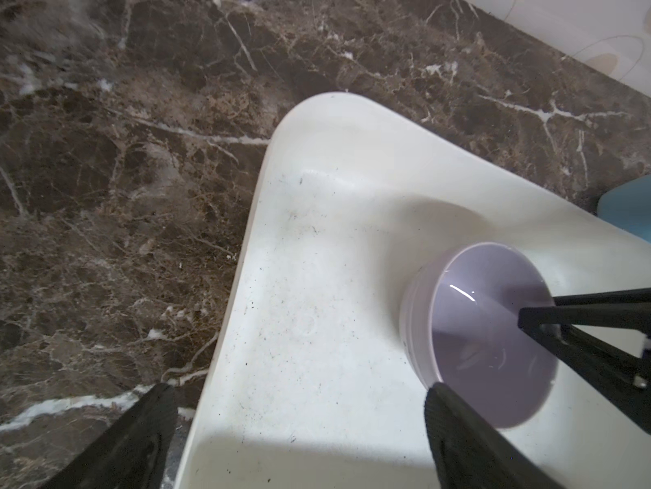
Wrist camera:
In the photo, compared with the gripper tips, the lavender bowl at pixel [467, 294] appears higher.
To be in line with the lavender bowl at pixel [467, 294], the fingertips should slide 14.5 cm right.
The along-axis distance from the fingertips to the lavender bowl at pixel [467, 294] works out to 12.7 cm.
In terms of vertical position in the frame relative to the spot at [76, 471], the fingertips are further up.
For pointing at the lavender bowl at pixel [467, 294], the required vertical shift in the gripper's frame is down.
